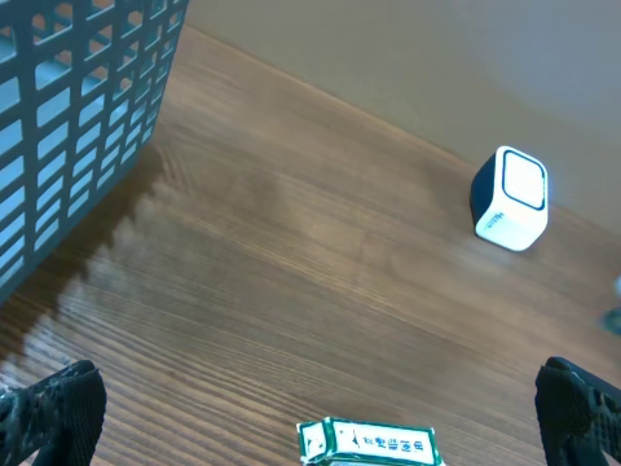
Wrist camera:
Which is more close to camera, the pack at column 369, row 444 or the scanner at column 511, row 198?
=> the pack
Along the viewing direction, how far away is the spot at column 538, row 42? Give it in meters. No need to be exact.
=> around 0.57 m
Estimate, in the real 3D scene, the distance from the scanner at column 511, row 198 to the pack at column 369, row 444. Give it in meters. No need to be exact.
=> around 0.39 m
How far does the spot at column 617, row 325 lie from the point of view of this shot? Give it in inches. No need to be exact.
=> around 15 in
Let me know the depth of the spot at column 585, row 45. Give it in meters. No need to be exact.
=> around 0.56 m
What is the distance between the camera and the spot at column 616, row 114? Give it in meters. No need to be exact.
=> around 0.61 m
